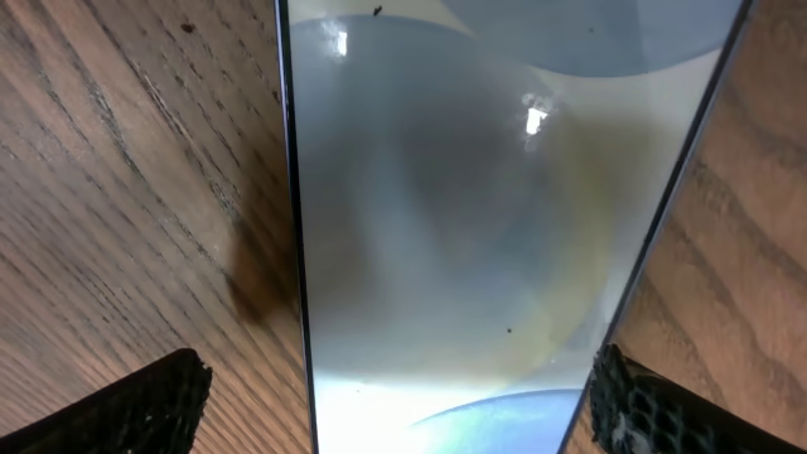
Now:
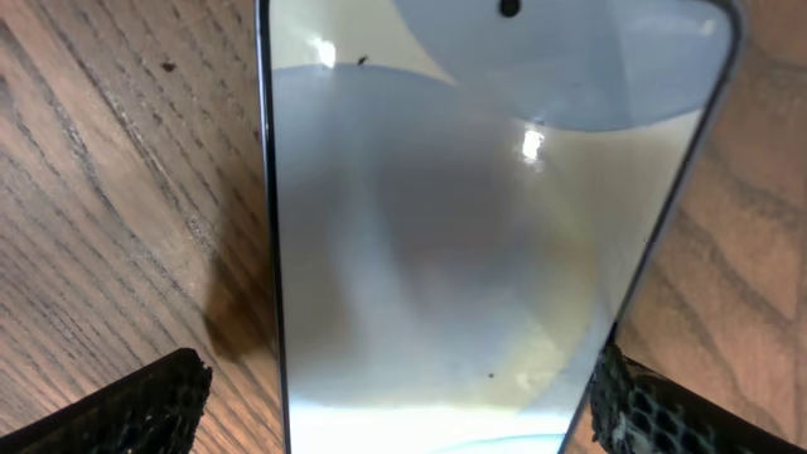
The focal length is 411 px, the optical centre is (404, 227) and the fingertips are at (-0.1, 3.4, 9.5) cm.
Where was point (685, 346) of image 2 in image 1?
[702, 302]
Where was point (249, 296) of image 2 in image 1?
[271, 258]
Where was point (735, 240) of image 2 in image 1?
[754, 191]
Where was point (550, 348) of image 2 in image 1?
[567, 304]
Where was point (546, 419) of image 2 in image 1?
[564, 374]
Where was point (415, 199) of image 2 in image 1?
[431, 153]
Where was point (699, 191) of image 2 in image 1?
[716, 140]
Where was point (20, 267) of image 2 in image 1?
[55, 234]
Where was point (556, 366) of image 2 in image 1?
[575, 320]
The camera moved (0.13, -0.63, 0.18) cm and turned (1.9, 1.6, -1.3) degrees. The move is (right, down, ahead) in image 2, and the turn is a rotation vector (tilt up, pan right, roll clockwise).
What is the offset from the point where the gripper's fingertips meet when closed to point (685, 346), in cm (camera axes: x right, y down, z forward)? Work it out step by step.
Same point in image 1: (702, 302)
Lens distortion: small
Corrected for the turn = (702, 302) rotated by (-1.9, -1.6, 1.3) degrees = (685, 321)
Parallax in y = 321 - 346 = -25 px
Pixels from centre = 321 - 227 = 94 px
Depth = (focal length · move down - pixels from centre · move ahead) / parallax = (411 · (-0.63) - 94 · 0.18) / (-25) = (-258.93 - 16.92) / (-25) = -275.85 / (-25) = 11.0 cm
Right of the camera = (x - centre x) · depth / focal length = (685 - 404) · 11.0 / 411 = 7.5 cm
Down from the camera = (y - centre y) · depth / focal length = (346 - 227) · 11.0 / 411 = 3.2 cm
Offset = (right, down, depth) - fingertips = (7.5, 3.2, 11.0) - (-0.1, 3.4, 9.5) = (7.6, -0.2, 1.5) cm
If I closed now, would that point be between the fingertips? no
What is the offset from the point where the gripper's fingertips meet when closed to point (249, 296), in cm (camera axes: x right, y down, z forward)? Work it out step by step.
Same point in image 1: (271, 258)
Lens distortion: small
Corrected for the turn = (271, 258) rotated by (-1.9, -1.6, 1.3) degrees = (257, 269)
Parallax in y = 269 - 296 = -27 px
Pixels from centre = 269 - 227 = 42 px
Depth = (focal length · move down - pixels from centre · move ahead) / parallax = (411 · (-0.63) - 42 · 0.18) / (-27) = (-258.93 - 7.56) / (-27) = -266.49 / (-27) = 9.9 cm
Right of the camera = (x - centre x) · depth / focal length = (249 - 404) · 9.9 / 411 = -3.7 cm
Down from the camera = (y - centre y) · depth / focal length = (296 - 227) · 9.9 / 411 = 1.7 cm
Offset = (right, down, depth) - fingertips = (-3.7, 1.7, 9.9) - (-0.1, 3.4, 9.5) = (-3.6, -1.7, 0.4) cm
If I closed now, would that point be between the fingertips? maybe
